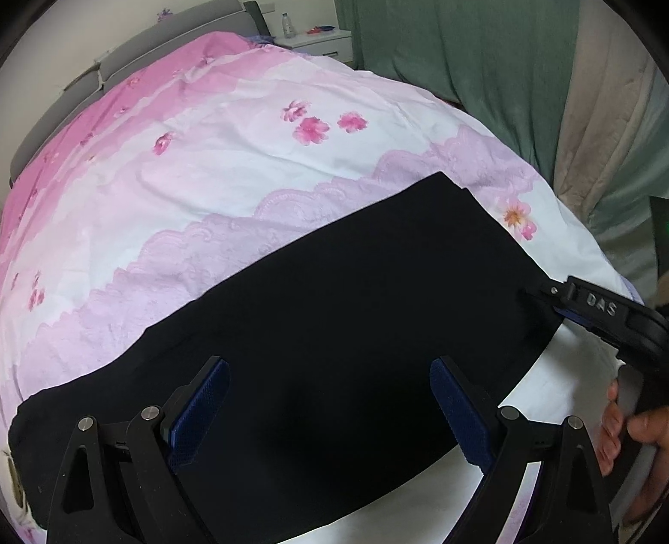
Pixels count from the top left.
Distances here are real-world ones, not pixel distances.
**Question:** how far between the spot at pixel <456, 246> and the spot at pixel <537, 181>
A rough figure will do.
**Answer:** They're about 17cm apart.

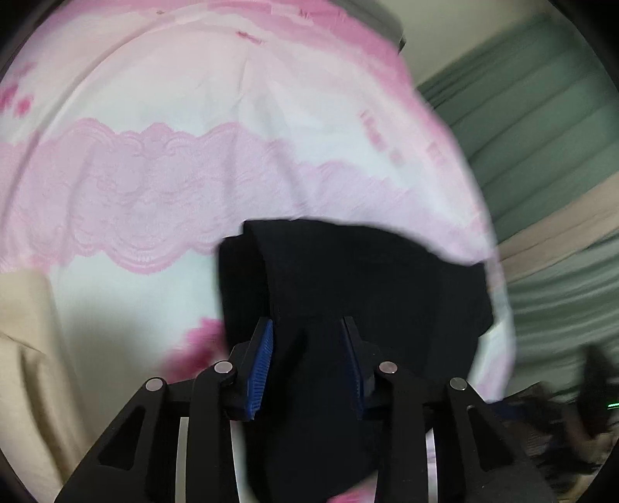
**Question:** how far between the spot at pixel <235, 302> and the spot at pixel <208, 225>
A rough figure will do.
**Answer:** They're about 6cm apart.

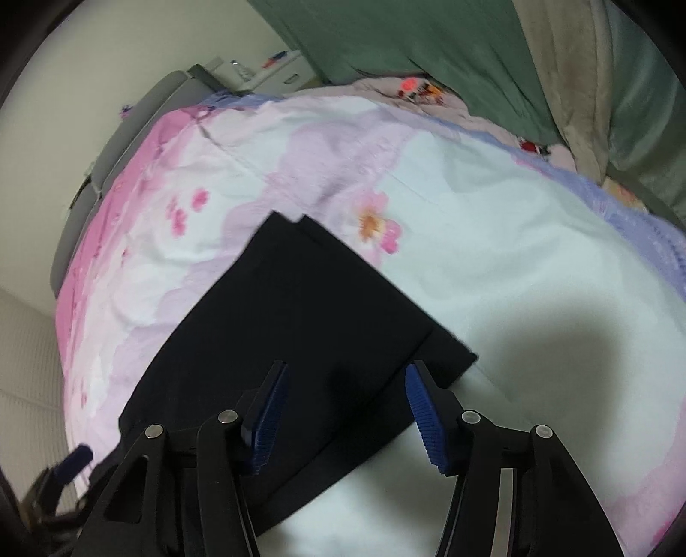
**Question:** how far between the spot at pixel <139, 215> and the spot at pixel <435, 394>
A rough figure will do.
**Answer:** They're about 67cm apart.

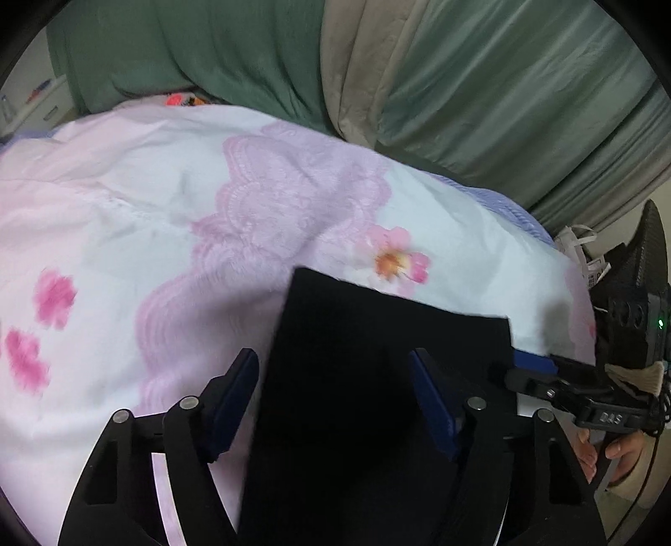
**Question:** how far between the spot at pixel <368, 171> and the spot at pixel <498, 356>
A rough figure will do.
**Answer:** They're about 17cm apart.

